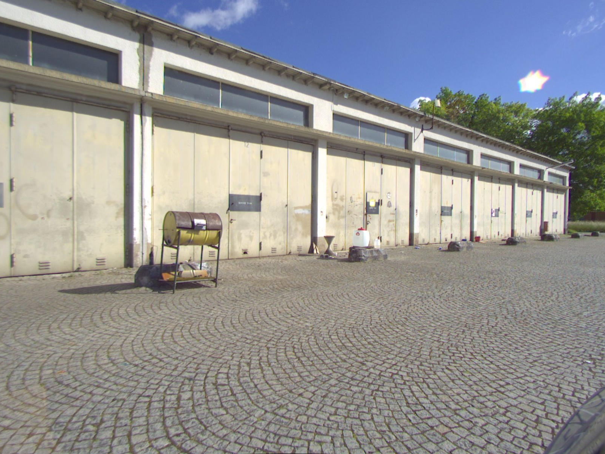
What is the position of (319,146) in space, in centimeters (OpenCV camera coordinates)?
(57, -258, 1258)

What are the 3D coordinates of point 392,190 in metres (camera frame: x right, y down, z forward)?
(3.71, -1.46, 15.71)

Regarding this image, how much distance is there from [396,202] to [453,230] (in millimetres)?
5167

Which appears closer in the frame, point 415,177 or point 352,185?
point 352,185

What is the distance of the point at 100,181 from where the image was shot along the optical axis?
8.20 m

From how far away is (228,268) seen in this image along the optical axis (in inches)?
345

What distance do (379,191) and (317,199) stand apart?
3519mm

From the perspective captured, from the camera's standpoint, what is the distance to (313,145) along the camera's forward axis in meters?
12.5

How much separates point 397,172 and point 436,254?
436 centimetres

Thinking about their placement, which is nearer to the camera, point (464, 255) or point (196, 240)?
point (196, 240)

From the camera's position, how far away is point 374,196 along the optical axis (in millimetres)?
14926

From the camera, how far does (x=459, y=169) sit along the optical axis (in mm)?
19602

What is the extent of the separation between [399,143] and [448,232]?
211 inches

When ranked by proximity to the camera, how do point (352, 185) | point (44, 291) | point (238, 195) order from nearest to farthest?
point (44, 291)
point (238, 195)
point (352, 185)

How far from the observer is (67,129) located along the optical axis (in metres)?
7.72

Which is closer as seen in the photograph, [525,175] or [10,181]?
[10,181]

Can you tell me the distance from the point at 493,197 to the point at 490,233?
6.71 feet

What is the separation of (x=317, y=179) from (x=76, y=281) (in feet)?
25.7

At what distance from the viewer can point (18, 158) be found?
23.5 feet

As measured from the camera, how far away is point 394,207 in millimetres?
15802

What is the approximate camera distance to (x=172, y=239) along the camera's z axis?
6282 millimetres

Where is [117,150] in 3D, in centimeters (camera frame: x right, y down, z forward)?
(-424, -168, 842)

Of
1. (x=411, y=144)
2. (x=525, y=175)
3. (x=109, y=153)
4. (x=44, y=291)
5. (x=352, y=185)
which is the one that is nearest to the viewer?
(x=44, y=291)
